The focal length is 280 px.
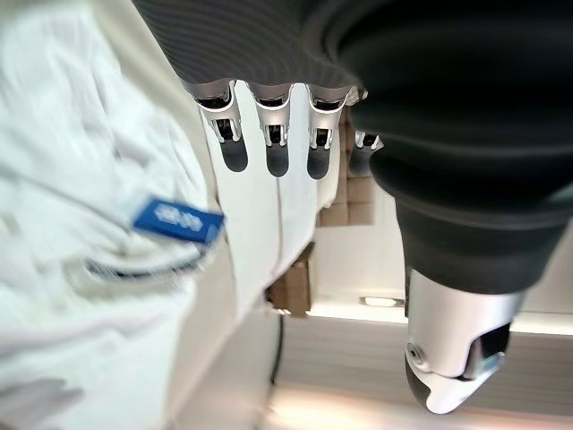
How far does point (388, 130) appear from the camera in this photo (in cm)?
6.3

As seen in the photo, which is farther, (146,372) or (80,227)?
(146,372)

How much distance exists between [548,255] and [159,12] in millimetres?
108

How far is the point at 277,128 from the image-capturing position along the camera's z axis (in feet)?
0.454

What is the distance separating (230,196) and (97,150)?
0.342m

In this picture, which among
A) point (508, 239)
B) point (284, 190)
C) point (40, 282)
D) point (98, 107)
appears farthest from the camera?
point (284, 190)

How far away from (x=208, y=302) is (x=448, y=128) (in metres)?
0.565

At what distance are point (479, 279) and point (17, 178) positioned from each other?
330 millimetres

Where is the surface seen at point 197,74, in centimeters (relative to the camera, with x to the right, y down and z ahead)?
(-2.8, -4.5, 8.1)

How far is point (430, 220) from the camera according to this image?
0.228ft

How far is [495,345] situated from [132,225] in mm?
323

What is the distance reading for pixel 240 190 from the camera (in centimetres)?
68.5

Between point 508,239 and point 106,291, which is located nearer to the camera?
point 508,239

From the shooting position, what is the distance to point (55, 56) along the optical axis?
0.892 ft

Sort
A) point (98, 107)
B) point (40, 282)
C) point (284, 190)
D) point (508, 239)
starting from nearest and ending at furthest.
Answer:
point (508, 239), point (40, 282), point (98, 107), point (284, 190)

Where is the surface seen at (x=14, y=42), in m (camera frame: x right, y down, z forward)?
(-0.245, -0.164, 0.238)

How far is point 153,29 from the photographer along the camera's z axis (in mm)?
69

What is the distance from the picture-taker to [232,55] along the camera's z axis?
0.234 ft

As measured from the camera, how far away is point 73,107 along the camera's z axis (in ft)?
0.940

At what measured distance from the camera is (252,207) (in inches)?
30.16

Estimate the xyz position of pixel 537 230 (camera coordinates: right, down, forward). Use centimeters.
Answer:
(5.2, 0.0, 6.1)

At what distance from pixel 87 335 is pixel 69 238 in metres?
0.091

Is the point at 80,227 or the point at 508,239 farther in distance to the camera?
the point at 80,227
